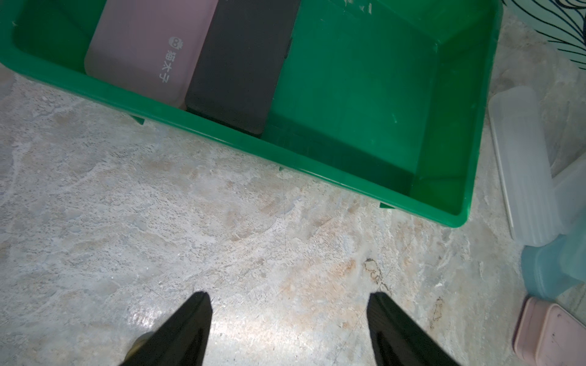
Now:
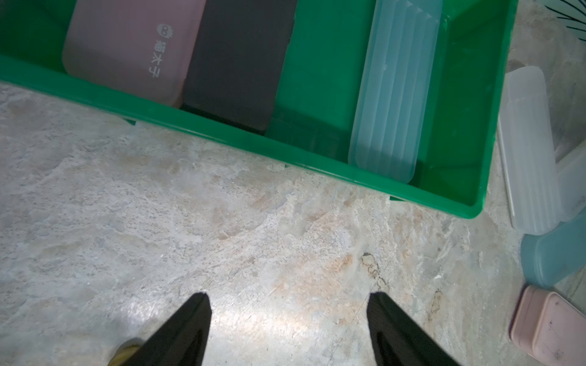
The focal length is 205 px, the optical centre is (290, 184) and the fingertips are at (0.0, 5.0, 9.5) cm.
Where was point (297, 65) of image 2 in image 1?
[299, 81]
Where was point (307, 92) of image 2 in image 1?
[308, 105]
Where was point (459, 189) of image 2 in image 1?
[445, 199]
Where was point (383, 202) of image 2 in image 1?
[385, 211]
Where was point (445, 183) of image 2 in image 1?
[433, 193]
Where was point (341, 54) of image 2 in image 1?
[339, 72]
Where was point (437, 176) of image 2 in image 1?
[426, 187]
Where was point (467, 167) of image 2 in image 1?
[453, 179]
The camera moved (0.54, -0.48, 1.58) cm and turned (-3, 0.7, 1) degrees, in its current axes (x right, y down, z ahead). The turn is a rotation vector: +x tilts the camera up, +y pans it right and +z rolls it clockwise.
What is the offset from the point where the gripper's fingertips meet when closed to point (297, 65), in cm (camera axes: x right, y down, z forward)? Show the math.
Match in image 1: (299, 81)
Lens distortion: small
Without the rotation = (299, 81) rotated by (3, -0.7, -1) degrees = (295, 67)
Disparity in x = 295 − 297 = -2 px, too small to triangulate
Estimated depth ≈ 20.1 cm
Right of the camera ≈ 0.7 cm
Down from the camera ≈ -10.9 cm
From the fingertips = (right, down, depth) − fingertips = (0.7, -10.9, 20.1) − (0.0, 5.0, 9.5) = (0.7, -15.9, 10.6) cm
Would closing now pinch that exact spot? no
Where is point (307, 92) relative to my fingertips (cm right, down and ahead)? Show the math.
Match in image 1: (308, 105)
Lens distortion: small
Without the rotation = (308, 105) rotated by (3, -0.7, -1) degrees = (304, 92)
Disparity in x = 304 − 307 = -3 px, too small to triangulate
Estimated depth ≈ 20.4 cm
Right of the camera ≈ 1.7 cm
Down from the camera ≈ -8.5 cm
From the fingertips = (right, down, depth) − fingertips = (1.7, -8.5, 20.4) − (0.0, 5.0, 9.5) = (1.7, -13.5, 10.9) cm
Would closing now pinch that exact spot? no
